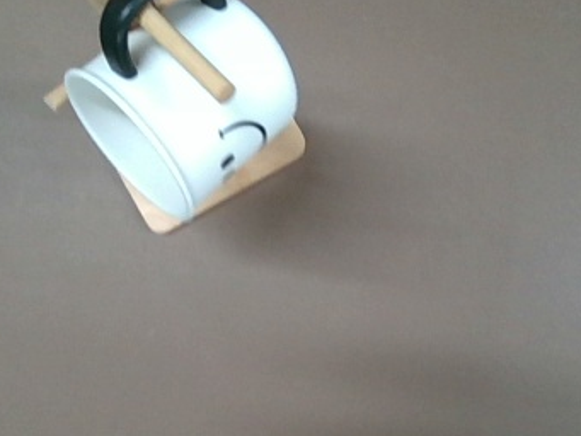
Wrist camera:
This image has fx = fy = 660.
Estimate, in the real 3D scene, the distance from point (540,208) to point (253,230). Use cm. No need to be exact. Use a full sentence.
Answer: A string stretched from point (540,208) to point (253,230) would measure 26 cm.
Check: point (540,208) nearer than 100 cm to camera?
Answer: Yes.
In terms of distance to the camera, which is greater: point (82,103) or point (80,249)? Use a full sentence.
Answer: Seen from the camera, of point (82,103) and point (80,249) the further one is point (80,249).
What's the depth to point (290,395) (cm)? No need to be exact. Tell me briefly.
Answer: The camera's distance to point (290,395) comes out to 59 cm.
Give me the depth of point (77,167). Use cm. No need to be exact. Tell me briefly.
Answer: Measured from the camera, point (77,167) is 60 cm away.
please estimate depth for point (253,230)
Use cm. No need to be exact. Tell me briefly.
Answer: Point (253,230) lies at roughly 60 cm from the camera.
